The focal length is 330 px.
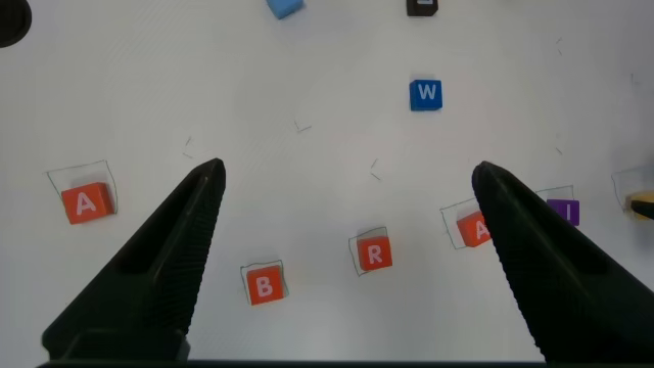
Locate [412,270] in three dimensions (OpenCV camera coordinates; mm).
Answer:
(96, 91, 344)

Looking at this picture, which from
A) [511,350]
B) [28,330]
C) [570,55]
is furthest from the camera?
[570,55]

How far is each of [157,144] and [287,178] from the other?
0.408 feet

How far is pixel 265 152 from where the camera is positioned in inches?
12.69

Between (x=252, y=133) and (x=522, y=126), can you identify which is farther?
(x=522, y=126)

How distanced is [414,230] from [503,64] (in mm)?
218

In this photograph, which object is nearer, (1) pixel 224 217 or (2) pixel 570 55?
(1) pixel 224 217

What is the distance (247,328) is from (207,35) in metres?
0.284

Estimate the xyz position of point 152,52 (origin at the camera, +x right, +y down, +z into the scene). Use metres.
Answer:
(-0.158, -0.122, 0.308)

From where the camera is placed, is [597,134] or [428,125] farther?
[597,134]

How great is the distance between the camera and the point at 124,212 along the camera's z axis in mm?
297

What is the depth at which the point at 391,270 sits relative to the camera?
13.40 inches

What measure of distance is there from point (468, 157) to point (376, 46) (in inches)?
6.17

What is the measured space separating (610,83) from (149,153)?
53.4 centimetres

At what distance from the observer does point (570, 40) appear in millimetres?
395

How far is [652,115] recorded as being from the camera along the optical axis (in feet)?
1.356

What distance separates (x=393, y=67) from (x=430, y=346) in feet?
0.971

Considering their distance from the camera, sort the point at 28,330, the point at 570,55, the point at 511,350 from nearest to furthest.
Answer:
1. the point at 28,330
2. the point at 511,350
3. the point at 570,55

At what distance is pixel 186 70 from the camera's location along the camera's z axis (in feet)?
1.025

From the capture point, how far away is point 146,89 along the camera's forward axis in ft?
1.002

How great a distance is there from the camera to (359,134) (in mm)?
340

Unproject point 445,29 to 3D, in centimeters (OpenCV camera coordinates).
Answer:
(13.8, -17.0, 36.4)

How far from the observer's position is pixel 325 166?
1.091 feet
